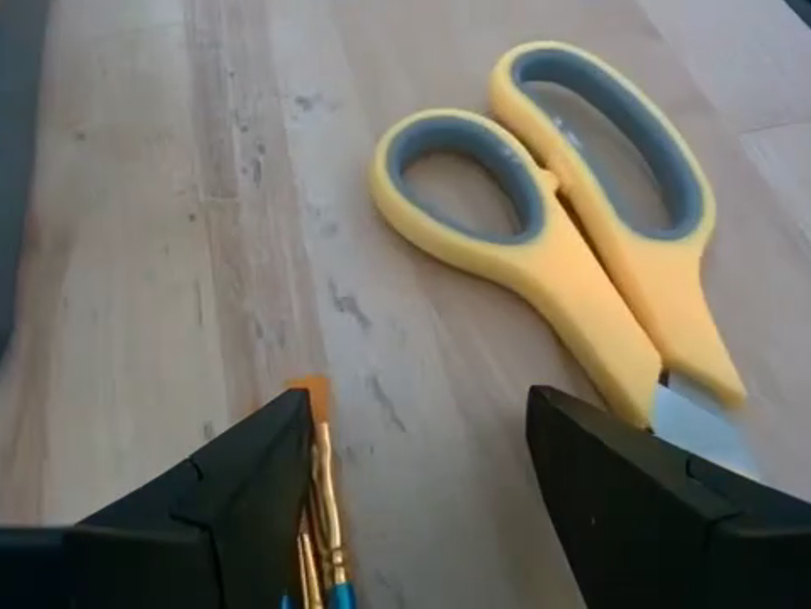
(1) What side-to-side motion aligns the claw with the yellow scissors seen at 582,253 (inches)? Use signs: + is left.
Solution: -1.3
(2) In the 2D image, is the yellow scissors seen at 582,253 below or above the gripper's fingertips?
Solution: above
